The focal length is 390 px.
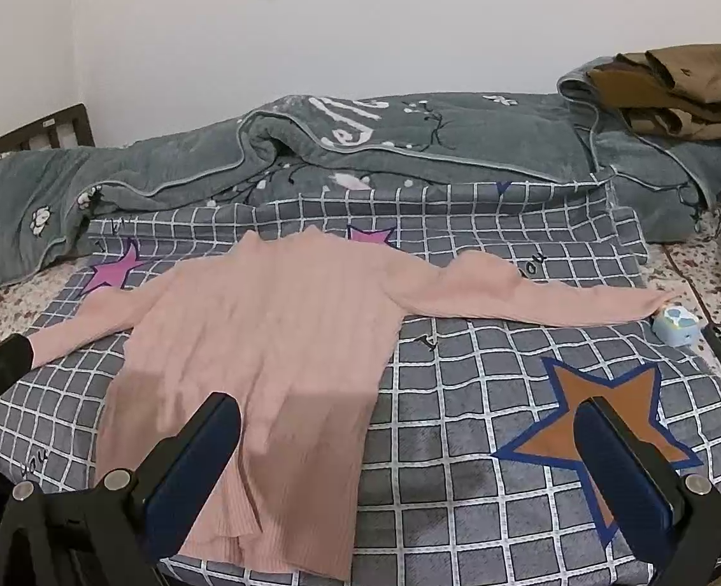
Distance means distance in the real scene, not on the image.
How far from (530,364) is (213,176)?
640 mm

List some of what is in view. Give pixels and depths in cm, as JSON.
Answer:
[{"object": "sweater", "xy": [273, 362], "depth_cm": 40.5}]

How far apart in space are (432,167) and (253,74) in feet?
2.127

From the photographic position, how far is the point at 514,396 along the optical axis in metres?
0.328

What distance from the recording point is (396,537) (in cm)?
26.0

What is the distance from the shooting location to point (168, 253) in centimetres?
68.4

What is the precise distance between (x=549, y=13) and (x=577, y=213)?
1.964 feet

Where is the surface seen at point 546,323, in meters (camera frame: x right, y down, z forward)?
(0.208, 0.035, 0.408)

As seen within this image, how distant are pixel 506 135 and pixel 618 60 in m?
0.281

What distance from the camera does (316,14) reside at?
32.57 inches

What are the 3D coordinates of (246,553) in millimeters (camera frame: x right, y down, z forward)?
(-99, 209, 258)

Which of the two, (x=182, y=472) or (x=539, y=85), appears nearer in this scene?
(x=182, y=472)

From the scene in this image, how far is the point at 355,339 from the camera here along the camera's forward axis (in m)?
0.429

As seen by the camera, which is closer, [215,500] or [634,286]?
[215,500]

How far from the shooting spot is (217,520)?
0.893 feet

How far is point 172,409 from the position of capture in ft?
1.178

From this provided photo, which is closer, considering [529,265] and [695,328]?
[695,328]

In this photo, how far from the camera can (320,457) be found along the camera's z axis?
1.022 ft
